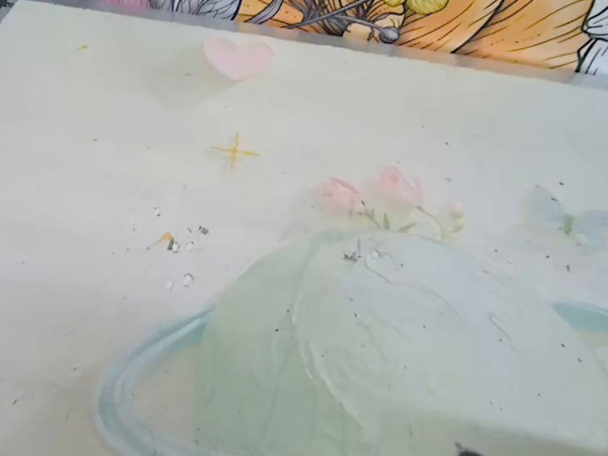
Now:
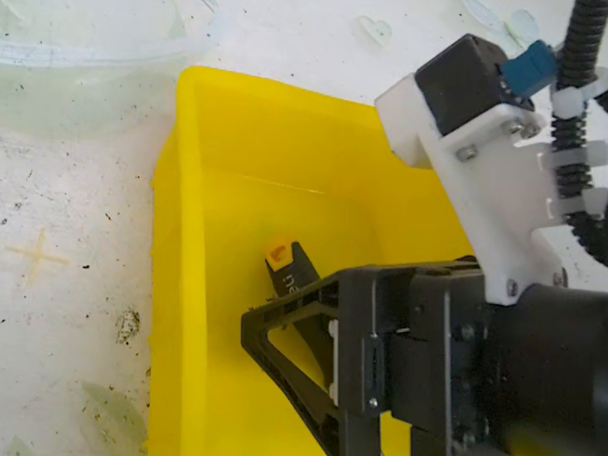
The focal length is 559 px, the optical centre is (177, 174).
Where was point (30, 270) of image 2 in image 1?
out of view
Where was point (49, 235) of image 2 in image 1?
out of view
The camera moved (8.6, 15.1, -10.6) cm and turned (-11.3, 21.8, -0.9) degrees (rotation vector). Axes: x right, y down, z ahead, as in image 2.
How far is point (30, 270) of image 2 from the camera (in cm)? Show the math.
Same point in image 1: out of view, so can't triangulate
Estimated depth ~ 29.2 cm
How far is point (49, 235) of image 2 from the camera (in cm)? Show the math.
Same point in image 1: out of view, so can't triangulate
Estimated depth ~ 30.5 cm
